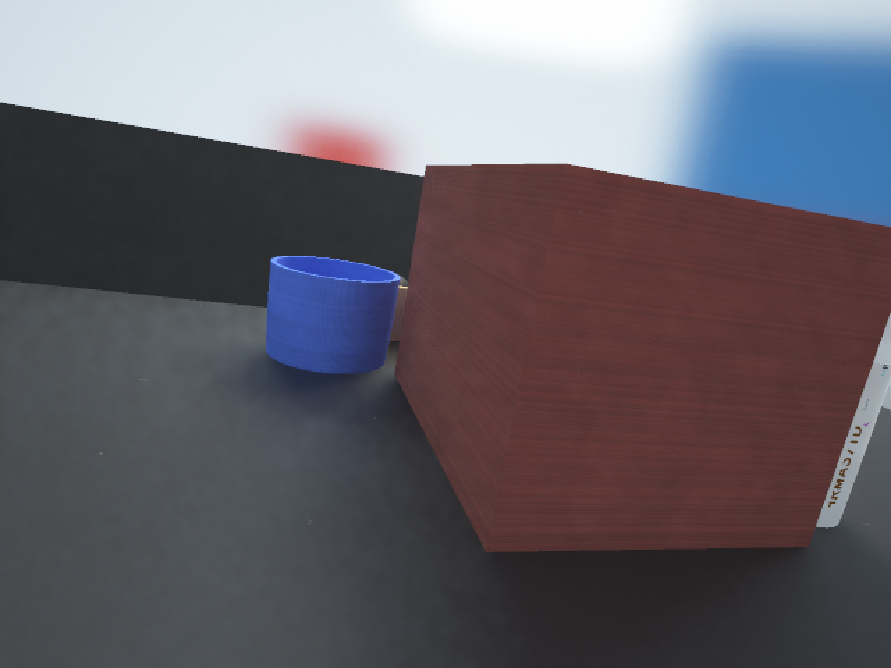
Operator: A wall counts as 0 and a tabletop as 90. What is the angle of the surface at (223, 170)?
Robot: 0°
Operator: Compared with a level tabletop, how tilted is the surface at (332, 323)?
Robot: 88°
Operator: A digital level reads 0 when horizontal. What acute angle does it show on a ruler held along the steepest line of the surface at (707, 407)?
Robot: 90°
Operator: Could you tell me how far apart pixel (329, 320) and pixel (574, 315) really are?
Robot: 27.7 centimetres
